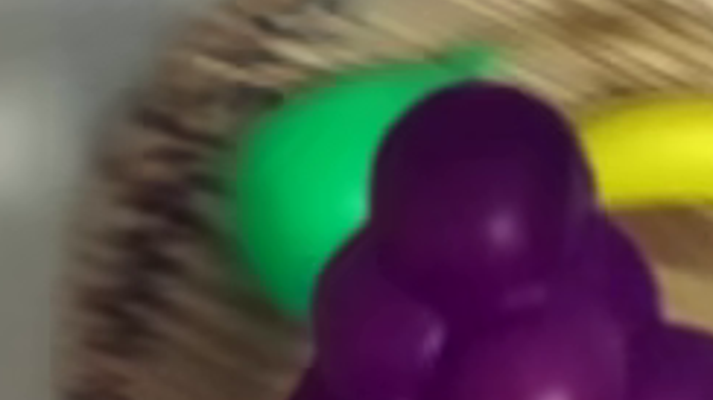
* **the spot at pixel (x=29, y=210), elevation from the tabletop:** 0.00m
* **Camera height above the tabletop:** 0.34m
